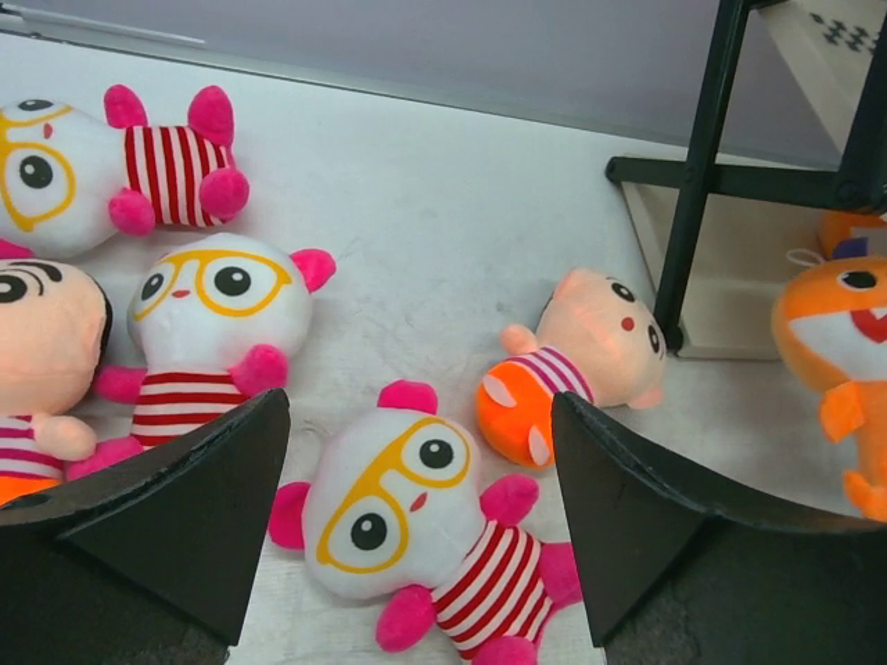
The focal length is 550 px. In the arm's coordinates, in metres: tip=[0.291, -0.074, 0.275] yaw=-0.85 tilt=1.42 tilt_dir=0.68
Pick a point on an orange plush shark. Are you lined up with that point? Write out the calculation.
Orange plush shark: pixel (829, 312)
Spot straight below the gripper: (347, 528)
Error right in the image ≈ 0.314 m
Error up in the image ≈ 0.150 m
Image right, in the arm's axes = (cos(yaw), sin(yaw)) = (cos(-0.85), sin(-0.85)) = (0.660, -0.751)
Image up, in the arm's axes = (-sin(yaw), cos(yaw)) = (0.751, 0.660)
Move = error right × image right + error up × image up = 0.314 × (0.660, -0.751) + 0.150 × (0.751, 0.660) = (0.320, -0.137) m
Goal = tip + move = (0.291, -0.074) + (0.320, -0.137) = (0.611, -0.211) m
Length of the move = √(0.320² + (-0.137)²) = 0.348 m
Lined up (within 0.02 m)? 0.348 ≥ 0.02, so no
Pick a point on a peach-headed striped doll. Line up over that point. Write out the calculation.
Peach-headed striped doll: pixel (596, 347)
Spot straight below the gripper: (347, 528)
Error right in the image ≈ 0.166 m
Error up in the image ≈ 0.135 m
Image right, in the arm's axes = (cos(yaw), sin(yaw)) = (cos(-0.85), sin(-0.85)) = (0.660, -0.751)
Image up, in the arm's axes = (-sin(yaw), cos(yaw)) = (0.751, 0.660)
Move = error right × image right + error up × image up = 0.166 × (0.660, -0.751) + 0.135 × (0.751, 0.660) = (0.211, -0.036) m
Goal = tip + move = (0.291, -0.074) + (0.211, -0.036) = (0.502, -0.110) m
Length of the move = √(0.211² + (-0.036)²) = 0.214 m
Already lined up (within 0.02 m)? 0.214 ≥ 0.02, so no
